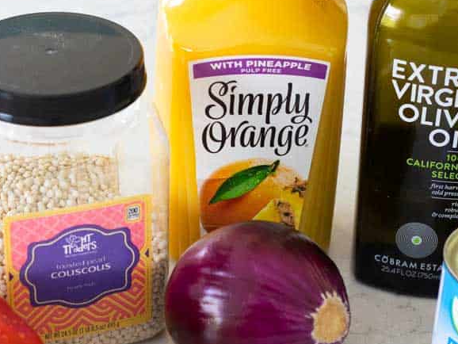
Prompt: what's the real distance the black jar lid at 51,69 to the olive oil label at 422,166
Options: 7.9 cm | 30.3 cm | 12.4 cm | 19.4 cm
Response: 19.4 cm

